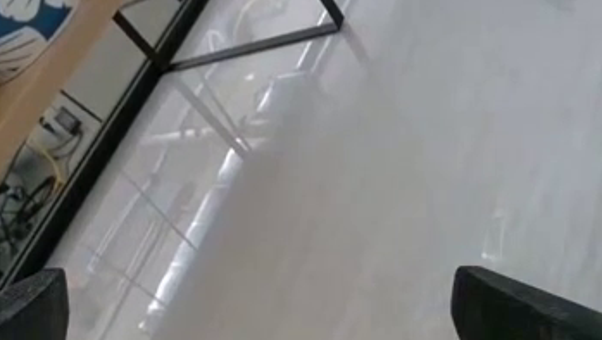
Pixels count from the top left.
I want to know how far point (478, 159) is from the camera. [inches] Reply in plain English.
The estimated depth of point (478, 159) from the camera is 11.0 inches.
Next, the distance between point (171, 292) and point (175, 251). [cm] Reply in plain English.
A string stretched from point (171, 292) to point (175, 251) would measure 3.3 centimeters.
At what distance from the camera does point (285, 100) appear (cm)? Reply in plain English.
The range from the camera to point (285, 100) is 40.1 centimeters.
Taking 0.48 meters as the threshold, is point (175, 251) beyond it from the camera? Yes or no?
no
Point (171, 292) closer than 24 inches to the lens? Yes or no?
yes
